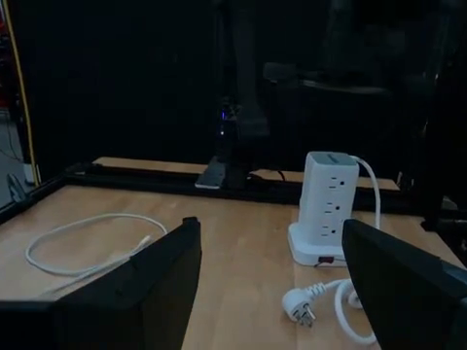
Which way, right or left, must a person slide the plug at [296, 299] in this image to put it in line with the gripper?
left
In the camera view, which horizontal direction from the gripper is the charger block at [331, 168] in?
right
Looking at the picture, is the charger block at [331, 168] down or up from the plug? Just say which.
up
